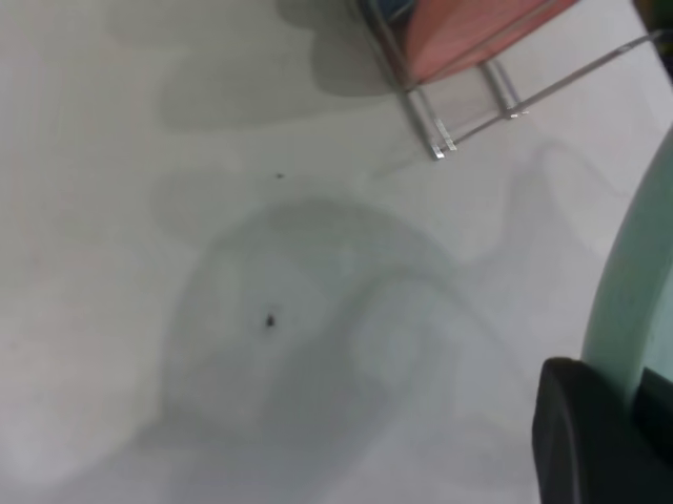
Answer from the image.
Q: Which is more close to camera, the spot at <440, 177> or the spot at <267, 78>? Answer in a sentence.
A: In the comparison between the spot at <440, 177> and the spot at <267, 78>, the closer to the camera is the spot at <267, 78>.
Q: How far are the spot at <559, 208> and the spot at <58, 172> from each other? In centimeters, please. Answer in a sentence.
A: The actual distance between the spot at <559, 208> and the spot at <58, 172> is close to 31 cm.
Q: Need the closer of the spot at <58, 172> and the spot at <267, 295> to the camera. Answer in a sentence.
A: Of the spot at <58, 172> and the spot at <267, 295>, the camera is closer to the spot at <58, 172>.
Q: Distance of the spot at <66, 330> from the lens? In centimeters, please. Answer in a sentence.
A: From where the picture was taken, the spot at <66, 330> is about 21 cm away.
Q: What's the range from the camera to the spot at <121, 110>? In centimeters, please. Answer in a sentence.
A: The camera sees the spot at <121, 110> at a depth of 24 cm.
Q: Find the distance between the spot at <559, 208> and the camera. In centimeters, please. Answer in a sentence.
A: The estimated depth of the spot at <559, 208> from the camera is 42 cm.
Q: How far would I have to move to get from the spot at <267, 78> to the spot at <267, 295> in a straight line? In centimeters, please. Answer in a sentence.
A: The spot at <267, 78> and the spot at <267, 295> sit about 10 cm from each other.
